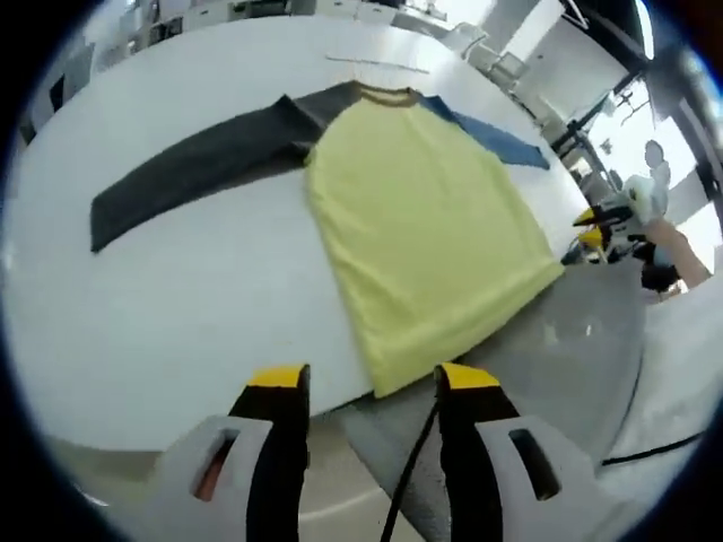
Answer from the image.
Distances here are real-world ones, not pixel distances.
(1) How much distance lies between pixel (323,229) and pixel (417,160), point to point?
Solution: approx 17.2 centimetres
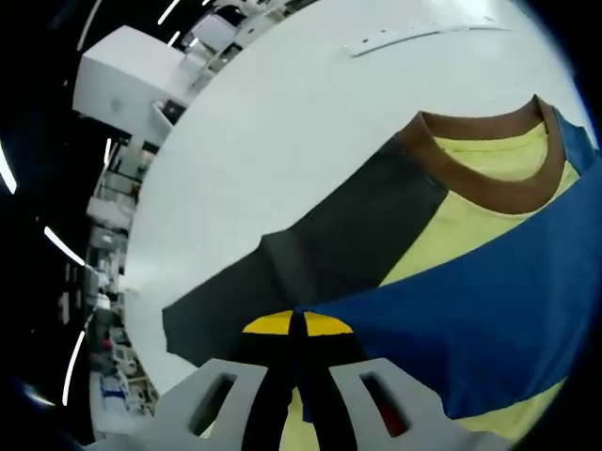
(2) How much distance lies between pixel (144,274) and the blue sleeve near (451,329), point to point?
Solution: approx 70.0 centimetres
